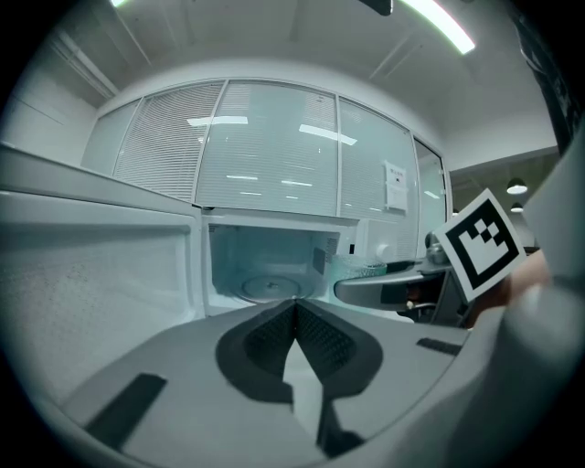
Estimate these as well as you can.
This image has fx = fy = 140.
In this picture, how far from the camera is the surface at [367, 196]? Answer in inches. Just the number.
43.0

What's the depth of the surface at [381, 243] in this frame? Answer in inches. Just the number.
10.6

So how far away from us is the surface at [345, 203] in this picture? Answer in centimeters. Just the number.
104.9

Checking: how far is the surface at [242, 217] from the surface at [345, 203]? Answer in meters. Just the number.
0.962

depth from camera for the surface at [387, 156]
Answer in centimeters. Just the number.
113.2

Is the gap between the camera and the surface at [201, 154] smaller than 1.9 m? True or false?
true

